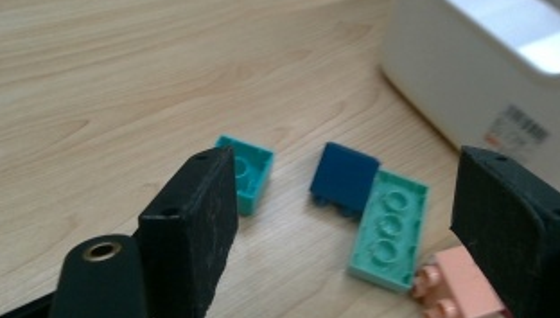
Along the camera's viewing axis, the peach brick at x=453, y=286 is 17 centimeters out.
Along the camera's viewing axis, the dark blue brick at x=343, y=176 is 21 centimeters out.
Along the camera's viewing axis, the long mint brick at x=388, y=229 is 21 centimeters out.
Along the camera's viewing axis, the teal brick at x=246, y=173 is 21 centimeters out.
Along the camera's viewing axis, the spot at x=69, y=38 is 28 centimeters out.
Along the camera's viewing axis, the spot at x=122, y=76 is 27 centimeters out.
